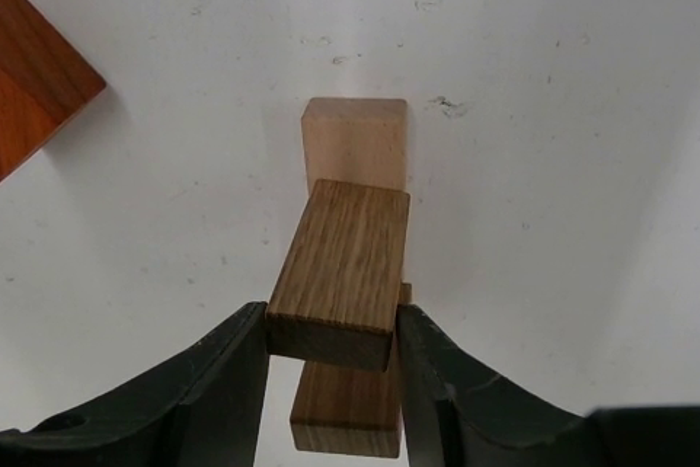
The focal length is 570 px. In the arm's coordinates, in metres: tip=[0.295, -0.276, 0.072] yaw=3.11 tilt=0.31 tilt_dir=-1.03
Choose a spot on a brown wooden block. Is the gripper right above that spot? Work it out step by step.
Brown wooden block: pixel (21, 80)
Going straight down, the gripper lands at: (328, 314)
Error right in the picture: about -0.090 m
Error up in the picture: about 0.049 m
Picture right, in the arm's axes = (cos(yaw), sin(yaw)) = (cos(3.11), sin(3.11)) = (-1.000, 0.032)
Picture up, in the arm's axes = (-sin(yaw), cos(yaw)) = (-0.032, -1.000)
Move = error right * picture right + error up * picture up = -0.090 * (-1.000, 0.032) + 0.049 * (-0.032, -1.000) = (0.088, -0.052) m
Goal = tip + move = (0.295, -0.276) + (0.088, -0.052) = (0.383, -0.328) m
Length of the move = sqrt(0.088^2 + (-0.052)^2) = 0.102 m
Lined up (within 0.02 m)? 0.102 >= 0.02, so no
